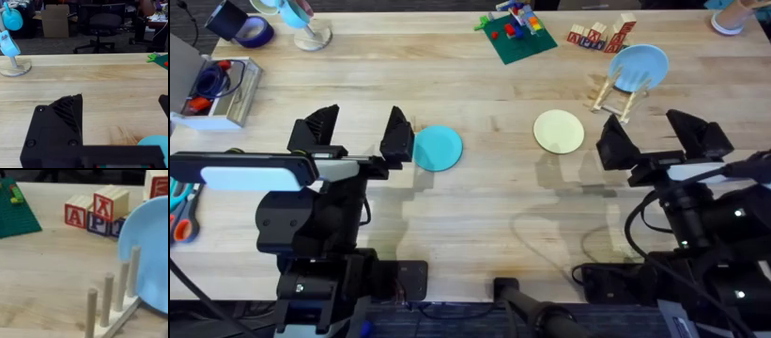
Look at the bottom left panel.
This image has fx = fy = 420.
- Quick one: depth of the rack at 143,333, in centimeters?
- about 40 cm
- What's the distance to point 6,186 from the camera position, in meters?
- about 0.63 m
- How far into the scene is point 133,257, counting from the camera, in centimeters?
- about 39 cm
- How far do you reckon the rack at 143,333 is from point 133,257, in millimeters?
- about 73 mm
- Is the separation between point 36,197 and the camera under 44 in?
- yes
